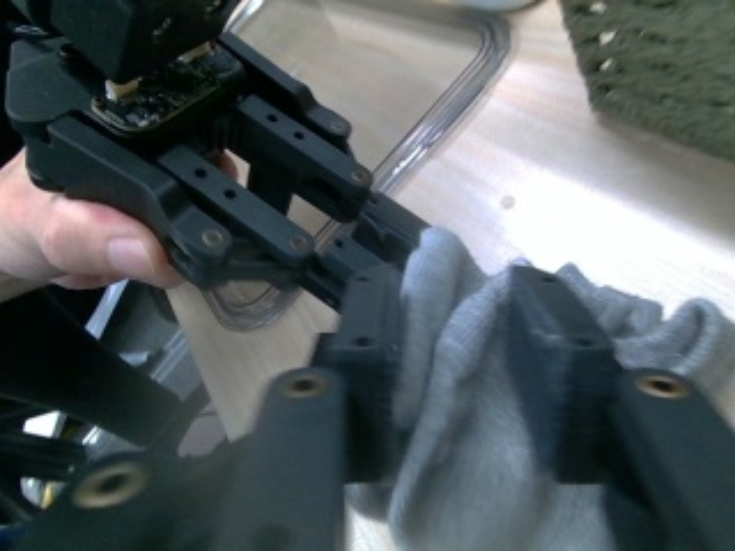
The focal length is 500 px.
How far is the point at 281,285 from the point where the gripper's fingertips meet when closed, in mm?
56

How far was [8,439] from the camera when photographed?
125.3cm

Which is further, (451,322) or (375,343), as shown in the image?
(451,322)

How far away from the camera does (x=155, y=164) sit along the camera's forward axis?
0.143 meters

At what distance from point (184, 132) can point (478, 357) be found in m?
0.113

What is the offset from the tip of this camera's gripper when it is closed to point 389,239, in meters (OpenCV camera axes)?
(-0.011, -0.018, 0.049)

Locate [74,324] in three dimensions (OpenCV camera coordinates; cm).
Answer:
(-25.6, 4.3, 45.9)

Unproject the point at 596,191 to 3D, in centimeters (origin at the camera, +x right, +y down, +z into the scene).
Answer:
(8.1, -3.0, 17.0)

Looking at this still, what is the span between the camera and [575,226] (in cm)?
16.9

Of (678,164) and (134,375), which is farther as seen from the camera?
(134,375)

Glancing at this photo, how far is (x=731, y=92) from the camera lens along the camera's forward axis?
0.126 m

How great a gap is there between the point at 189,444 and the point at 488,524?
11.37 inches

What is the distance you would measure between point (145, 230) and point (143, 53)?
0.048m

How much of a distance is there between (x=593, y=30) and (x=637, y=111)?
32mm

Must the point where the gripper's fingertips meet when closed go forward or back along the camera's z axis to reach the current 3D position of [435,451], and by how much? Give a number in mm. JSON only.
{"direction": "back", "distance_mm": 22}

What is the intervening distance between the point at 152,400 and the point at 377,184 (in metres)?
0.388

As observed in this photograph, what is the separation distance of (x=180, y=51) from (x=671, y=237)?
0.160 m

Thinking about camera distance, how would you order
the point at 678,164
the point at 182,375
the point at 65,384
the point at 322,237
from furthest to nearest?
the point at 182,375, the point at 65,384, the point at 322,237, the point at 678,164

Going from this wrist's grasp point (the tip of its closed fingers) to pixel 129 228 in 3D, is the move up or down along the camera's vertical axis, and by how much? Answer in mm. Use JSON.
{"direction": "up", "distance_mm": 19}

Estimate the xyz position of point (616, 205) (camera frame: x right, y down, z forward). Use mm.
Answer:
(85, -24, 163)

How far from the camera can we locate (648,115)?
16.1 cm

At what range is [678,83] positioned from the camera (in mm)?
139

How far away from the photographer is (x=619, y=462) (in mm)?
63

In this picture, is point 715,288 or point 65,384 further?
point 65,384

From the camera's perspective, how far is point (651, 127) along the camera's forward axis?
0.164 meters

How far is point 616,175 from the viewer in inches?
6.61

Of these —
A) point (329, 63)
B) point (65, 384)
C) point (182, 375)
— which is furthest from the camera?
point (182, 375)
